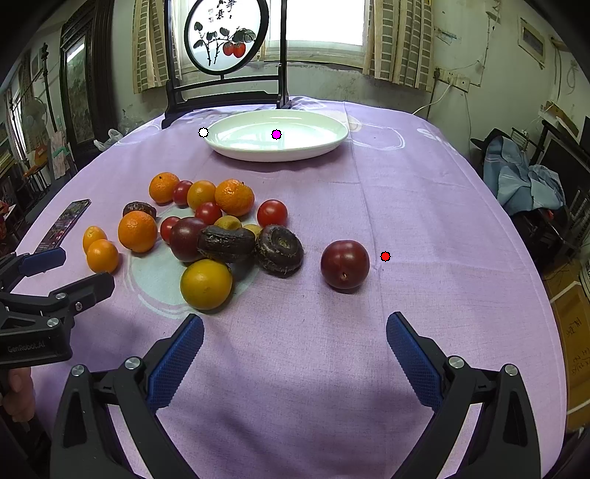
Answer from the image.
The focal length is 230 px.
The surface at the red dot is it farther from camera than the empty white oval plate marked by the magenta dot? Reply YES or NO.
NO

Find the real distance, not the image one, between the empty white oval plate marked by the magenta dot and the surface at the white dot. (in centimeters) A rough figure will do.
Just about 17 cm.

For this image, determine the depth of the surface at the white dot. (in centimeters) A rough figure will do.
Maybe 42 cm.

